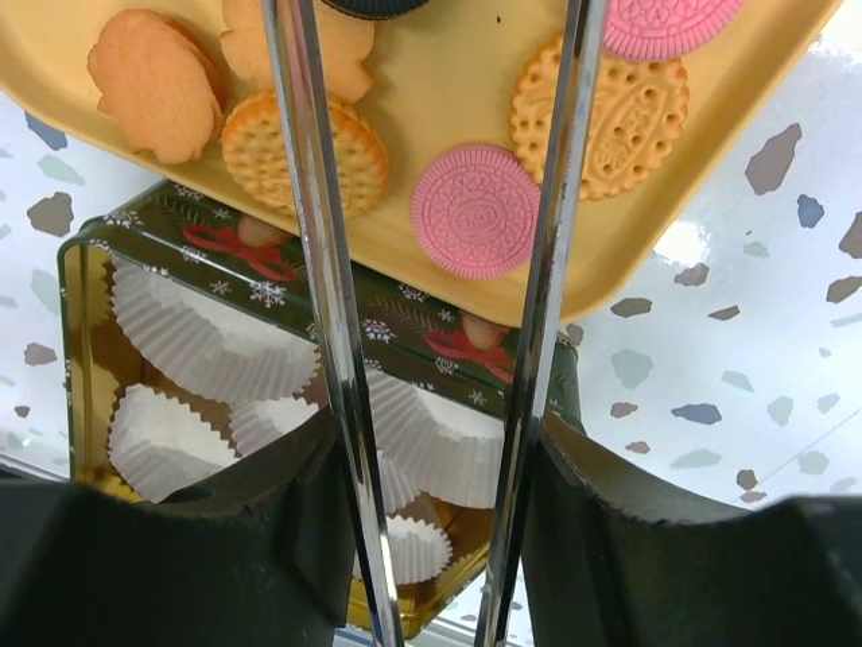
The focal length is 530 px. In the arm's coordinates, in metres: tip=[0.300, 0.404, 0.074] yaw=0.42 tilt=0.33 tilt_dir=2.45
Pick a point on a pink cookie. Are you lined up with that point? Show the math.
Pink cookie: pixel (474, 205)
Spot straight below the gripper: (443, 366)
Error right in the picture ≈ 0.005 m
Error up in the picture ≈ 0.038 m
Picture right, in the arm's axes = (cos(yaw), sin(yaw)) = (cos(0.42), sin(0.42)) = (0.913, 0.408)
Picture up, in the arm's axes = (-sin(yaw), cos(yaw)) = (-0.408, 0.913)
Move = error right × picture right + error up × picture up = 0.005 × (0.913, 0.408) + 0.038 × (-0.408, 0.913) = (-0.011, 0.037) m
New position = tip + move = (0.300, 0.404) + (-0.011, 0.037) = (0.289, 0.441) m
Distance to move = √((-0.011)² + 0.037²) = 0.039 m
Lined up (within 0.02 m)? 0.039 ≥ 0.02, so no
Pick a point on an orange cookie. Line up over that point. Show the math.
Orange cookie: pixel (641, 97)
Spot straight below the gripper: (443, 366)
Error right in the picture ≈ 0.048 m
Error up in the picture ≈ 0.073 m
Picture right, in the arm's axes = (cos(yaw), sin(yaw)) = (cos(0.42), sin(0.42)) = (0.913, 0.408)
Picture up, in the arm's axes = (-sin(yaw), cos(yaw)) = (-0.408, 0.913)
Move = error right × picture right + error up × picture up = 0.048 × (0.913, 0.408) + 0.073 × (-0.408, 0.913) = (0.014, 0.086) m
New position = tip + move = (0.300, 0.404) + (0.014, 0.086) = (0.314, 0.490) m
Distance to move = √(0.014² + 0.086²) = 0.087 m
Lined up before the move (within 0.02 m)? 0.087 ≥ 0.02, so no
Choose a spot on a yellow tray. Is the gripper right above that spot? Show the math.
Yellow tray: pixel (447, 61)
Spot straight below the gripper: (443, 366)
Error right in the picture ≈ -0.004 m
Error up in the picture ≈ 0.080 m
Picture right, in the arm's axes = (cos(yaw), sin(yaw)) = (cos(0.42), sin(0.42)) = (0.913, 0.408)
Picture up, in the arm's axes = (-sin(yaw), cos(yaw)) = (-0.408, 0.913)
Move = error right × picture right + error up × picture up = -0.004 × (0.913, 0.408) + 0.080 × (-0.408, 0.913) = (-0.036, 0.071) m
New position = tip + move = (0.300, 0.404) + (-0.036, 0.071) = (0.264, 0.475) m
Distance to move = √((-0.036)² + 0.071²) = 0.080 m
Lined up (within 0.02 m)? 0.080 ≥ 0.02, so no
